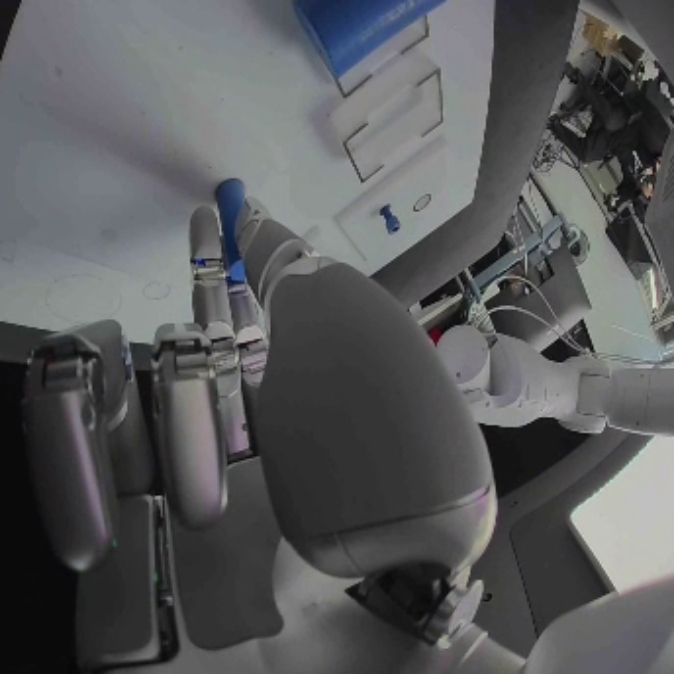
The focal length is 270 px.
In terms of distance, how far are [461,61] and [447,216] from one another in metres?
0.202

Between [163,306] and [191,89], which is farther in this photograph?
[163,306]

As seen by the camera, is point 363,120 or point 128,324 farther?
point 128,324

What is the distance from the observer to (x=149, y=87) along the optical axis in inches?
2.81

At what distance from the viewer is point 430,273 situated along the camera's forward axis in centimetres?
51.8

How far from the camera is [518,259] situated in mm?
1218

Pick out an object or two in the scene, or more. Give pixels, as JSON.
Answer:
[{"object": "small blue peg", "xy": [232, 212]}]

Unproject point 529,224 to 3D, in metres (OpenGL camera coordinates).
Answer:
(1.294, 0.541, -1.438)

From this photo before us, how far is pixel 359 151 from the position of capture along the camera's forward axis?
0.143 m

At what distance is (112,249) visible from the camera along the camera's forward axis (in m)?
0.126

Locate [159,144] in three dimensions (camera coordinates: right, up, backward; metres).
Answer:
(-0.086, 0.075, -0.095)

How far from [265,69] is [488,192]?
1.181ft

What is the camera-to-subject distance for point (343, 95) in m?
0.117

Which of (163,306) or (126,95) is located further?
(163,306)

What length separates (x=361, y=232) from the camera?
24.6cm

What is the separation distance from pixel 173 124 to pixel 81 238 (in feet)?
0.285

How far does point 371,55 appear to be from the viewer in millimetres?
101

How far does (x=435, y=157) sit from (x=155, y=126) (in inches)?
8.41
